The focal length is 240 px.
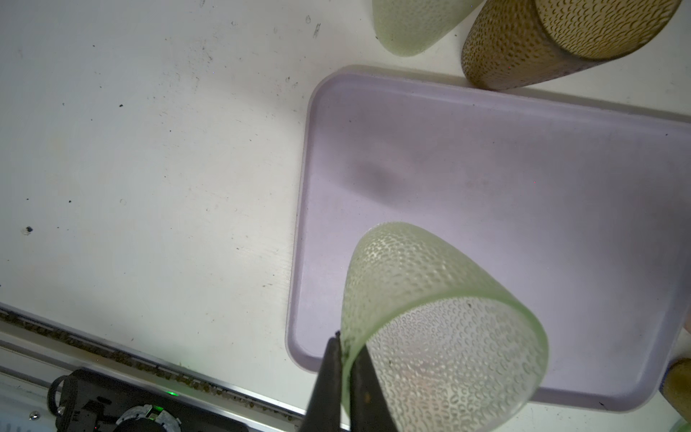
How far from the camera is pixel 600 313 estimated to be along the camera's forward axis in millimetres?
241

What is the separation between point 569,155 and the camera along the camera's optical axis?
0.711 feet

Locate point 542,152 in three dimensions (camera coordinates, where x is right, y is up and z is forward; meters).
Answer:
(0.176, 0.048, 0.216)

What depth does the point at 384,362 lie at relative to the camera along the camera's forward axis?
120 mm

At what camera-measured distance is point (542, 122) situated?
212 mm

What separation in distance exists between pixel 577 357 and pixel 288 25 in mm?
409

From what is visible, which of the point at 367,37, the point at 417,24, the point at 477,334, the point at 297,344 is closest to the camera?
the point at 477,334

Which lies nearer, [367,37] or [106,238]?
[367,37]

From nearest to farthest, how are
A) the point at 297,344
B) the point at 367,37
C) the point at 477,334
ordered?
the point at 477,334
the point at 367,37
the point at 297,344

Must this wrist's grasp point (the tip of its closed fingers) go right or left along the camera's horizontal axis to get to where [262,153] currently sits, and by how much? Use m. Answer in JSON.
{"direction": "left", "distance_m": 0.073}

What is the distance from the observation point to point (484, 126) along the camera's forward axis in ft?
0.698

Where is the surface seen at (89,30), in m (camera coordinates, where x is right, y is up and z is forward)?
(-0.218, 0.143, 0.207)

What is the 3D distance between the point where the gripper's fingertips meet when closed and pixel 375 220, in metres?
0.144

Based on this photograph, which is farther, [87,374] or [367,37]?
[87,374]

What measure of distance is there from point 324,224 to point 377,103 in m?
0.111

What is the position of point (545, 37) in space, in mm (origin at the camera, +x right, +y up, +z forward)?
(100, 80, 120)

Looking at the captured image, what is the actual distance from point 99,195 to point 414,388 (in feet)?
0.994

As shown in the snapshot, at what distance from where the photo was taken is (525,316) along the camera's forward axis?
0.084m

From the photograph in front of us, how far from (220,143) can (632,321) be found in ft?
1.418

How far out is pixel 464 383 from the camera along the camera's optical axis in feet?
0.353

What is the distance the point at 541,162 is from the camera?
218 millimetres

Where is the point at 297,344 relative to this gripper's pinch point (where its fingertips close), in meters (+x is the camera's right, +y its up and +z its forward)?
(-0.048, -0.078, 0.157)

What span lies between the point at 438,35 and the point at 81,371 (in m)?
0.451

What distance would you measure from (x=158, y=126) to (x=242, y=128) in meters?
0.076

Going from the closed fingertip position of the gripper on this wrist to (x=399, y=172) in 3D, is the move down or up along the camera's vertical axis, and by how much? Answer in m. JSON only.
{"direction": "up", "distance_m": 0.083}

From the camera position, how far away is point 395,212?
227 millimetres
